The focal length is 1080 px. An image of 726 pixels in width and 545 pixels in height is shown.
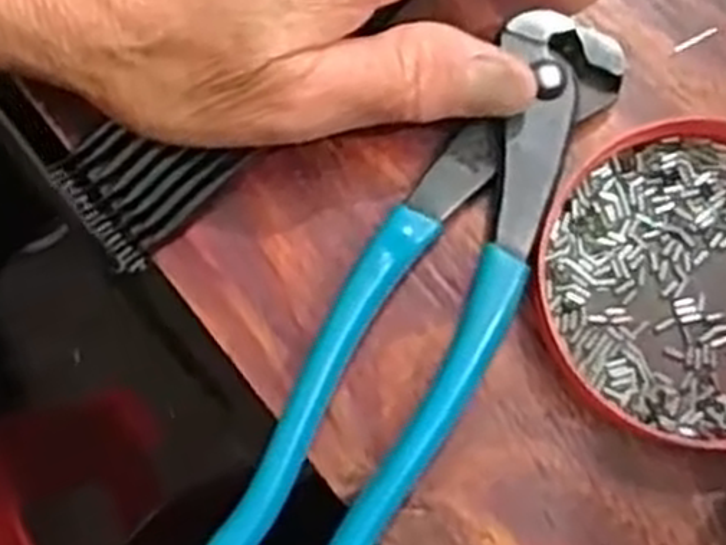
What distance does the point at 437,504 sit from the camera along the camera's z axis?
27.2cm

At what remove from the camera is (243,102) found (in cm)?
25.5

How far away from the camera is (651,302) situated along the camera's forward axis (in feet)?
0.91

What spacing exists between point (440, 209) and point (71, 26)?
102mm

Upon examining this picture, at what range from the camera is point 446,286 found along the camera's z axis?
283 mm

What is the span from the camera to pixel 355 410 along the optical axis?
276 mm

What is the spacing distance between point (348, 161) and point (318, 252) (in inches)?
1.02

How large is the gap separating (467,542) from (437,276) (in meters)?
0.07

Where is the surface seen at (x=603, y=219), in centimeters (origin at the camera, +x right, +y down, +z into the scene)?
(6.2, -1.4, 28.1)

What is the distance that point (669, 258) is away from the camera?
0.912ft

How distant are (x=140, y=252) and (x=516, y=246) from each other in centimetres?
9.8

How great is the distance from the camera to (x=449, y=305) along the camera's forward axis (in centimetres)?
28.2

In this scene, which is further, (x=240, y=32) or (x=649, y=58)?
(x=649, y=58)

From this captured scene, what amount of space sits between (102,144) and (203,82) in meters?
0.05

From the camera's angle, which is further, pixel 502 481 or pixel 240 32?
pixel 502 481

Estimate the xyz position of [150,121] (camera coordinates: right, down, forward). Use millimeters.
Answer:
(-52, -37, 262)

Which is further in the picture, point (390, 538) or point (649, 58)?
point (649, 58)

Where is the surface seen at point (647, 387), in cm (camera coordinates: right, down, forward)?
(7.1, 2.8, 27.3)

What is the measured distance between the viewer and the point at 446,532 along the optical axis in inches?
10.67

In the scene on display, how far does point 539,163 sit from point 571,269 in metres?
0.03

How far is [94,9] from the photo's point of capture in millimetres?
252
